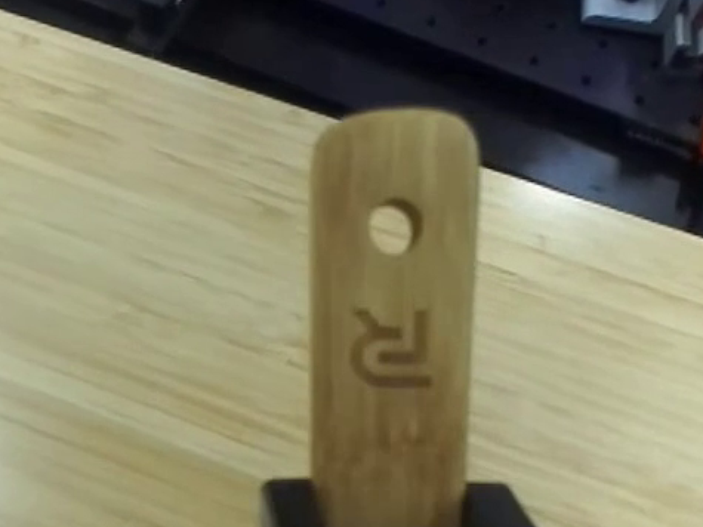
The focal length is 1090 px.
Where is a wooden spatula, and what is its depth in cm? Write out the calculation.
Position in the image: (395, 157)
Edges: (311, 428), (467, 433)
Size in pixels = √((467 - 311)² + (433 - 428)²) = 156 px
Physical size ≈ 2.3 cm
Depth = focal length · physical size / size in pixels = 1090 · 2.3 / 156 = 16.1 cm
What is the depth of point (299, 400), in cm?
36.0
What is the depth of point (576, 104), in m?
0.50
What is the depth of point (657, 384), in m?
0.37
